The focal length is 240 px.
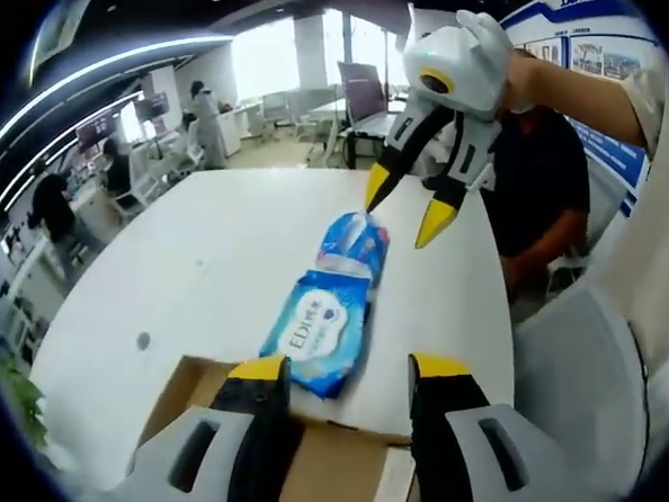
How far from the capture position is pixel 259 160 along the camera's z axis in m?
3.185

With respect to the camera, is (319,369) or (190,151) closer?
(319,369)

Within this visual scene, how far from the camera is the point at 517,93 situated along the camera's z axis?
124 mm

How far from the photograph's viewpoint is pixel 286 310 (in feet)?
1.025

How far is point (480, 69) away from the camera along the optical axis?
97 mm

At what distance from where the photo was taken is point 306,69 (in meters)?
3.568

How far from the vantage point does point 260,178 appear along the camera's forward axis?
758 mm

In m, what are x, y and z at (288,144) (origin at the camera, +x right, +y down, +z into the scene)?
(-0.766, -1.735, 3.577)

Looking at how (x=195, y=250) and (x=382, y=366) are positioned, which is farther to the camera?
(x=195, y=250)

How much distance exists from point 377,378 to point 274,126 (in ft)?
15.315

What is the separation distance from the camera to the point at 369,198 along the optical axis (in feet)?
0.739

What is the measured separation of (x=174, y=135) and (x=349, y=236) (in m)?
3.565

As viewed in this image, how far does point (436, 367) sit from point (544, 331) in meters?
0.290

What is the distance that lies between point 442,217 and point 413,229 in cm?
30.9

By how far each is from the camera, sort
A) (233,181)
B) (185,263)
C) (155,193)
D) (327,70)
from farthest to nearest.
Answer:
(327,70), (155,193), (233,181), (185,263)

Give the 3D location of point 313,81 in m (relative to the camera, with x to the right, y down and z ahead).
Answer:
(-0.454, -3.238, 3.708)

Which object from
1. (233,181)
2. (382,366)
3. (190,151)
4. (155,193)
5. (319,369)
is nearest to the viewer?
(319,369)

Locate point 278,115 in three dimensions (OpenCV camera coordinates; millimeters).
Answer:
(-1084, -2538, 3870)

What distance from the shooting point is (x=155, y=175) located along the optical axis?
7.054 feet

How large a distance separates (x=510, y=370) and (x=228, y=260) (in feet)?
1.758

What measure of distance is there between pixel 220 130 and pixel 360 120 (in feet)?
10.611

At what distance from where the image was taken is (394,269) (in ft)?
1.312

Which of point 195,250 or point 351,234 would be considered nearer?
point 351,234
